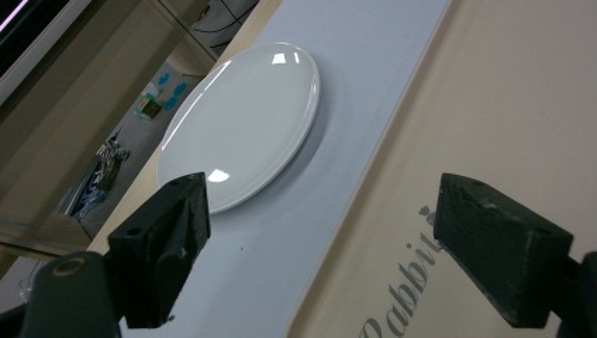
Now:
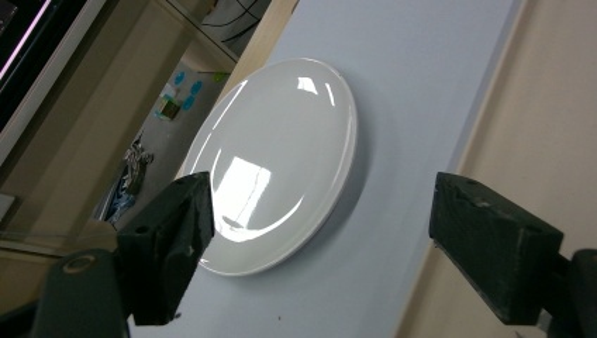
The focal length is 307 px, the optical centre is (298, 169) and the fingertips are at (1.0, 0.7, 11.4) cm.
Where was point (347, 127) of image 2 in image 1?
[310, 92]
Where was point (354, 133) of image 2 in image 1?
[316, 96]
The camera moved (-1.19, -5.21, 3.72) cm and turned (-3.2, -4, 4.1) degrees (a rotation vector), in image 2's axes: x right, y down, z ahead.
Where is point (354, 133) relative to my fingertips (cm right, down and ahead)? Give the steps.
In image 1: (316, 96)
Lens distortion: small
Corrected for the turn = (316, 96) rotated by (3.2, 4, -4.1) degrees = (332, 75)
Shift in y = 75 - 133 = -58 px
Pixels from centre = 75 - 169 = -94 px
Depth = (focal length * move down - pixels from centre * move ahead) / shift = (307 * (-5.21) - (-94) * 3.72) / (-58) = (-1599.47 - (-349.68)) / (-58) = -1249.79 / (-58) = 21.5 cm
Right of the camera = (x - centre x) * depth / focal length = (354 - 298) * 21.5 / 307 = 3.9 cm
Down from the camera = (y - centre y) * depth / focal length = (133 - 169) * 21.5 / 307 = -2.5 cm
Offset = (right, down, depth) - fingertips = (3.9, -2.5, 21.5) - (1.0, 0.7, 11.4) = (2.9, -3.2, 10.1) cm
Would closing now pinch that exact spot? no
